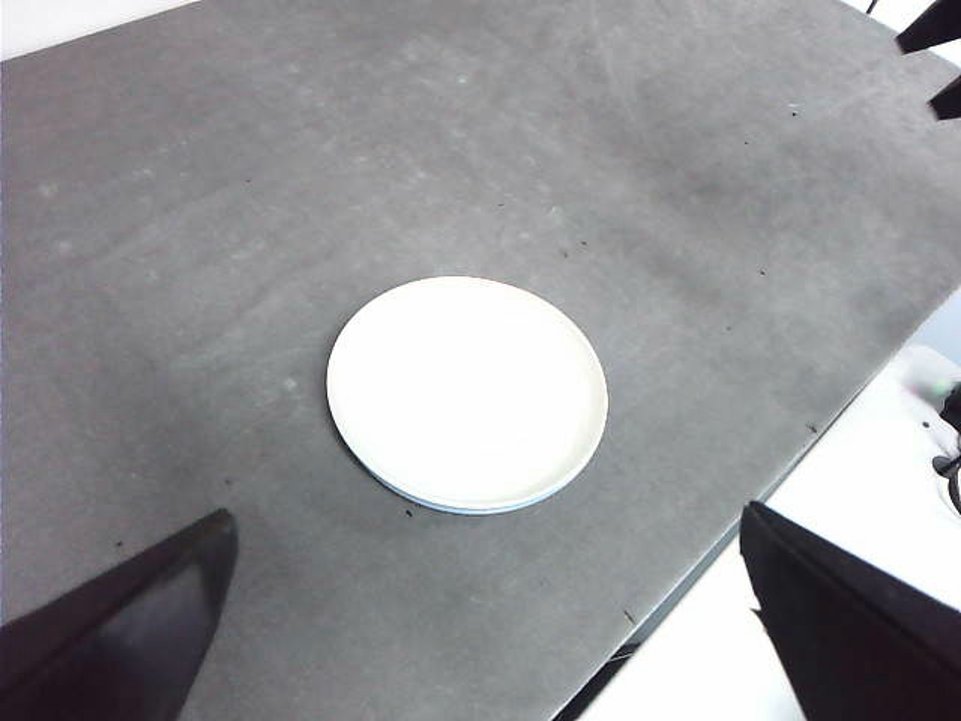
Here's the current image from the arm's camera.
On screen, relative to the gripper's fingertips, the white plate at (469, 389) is higher.
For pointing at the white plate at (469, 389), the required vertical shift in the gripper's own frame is down.
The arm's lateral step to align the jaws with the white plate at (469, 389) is 0.7 inches to the left.
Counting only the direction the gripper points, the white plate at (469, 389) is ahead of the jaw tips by 14.5 inches.
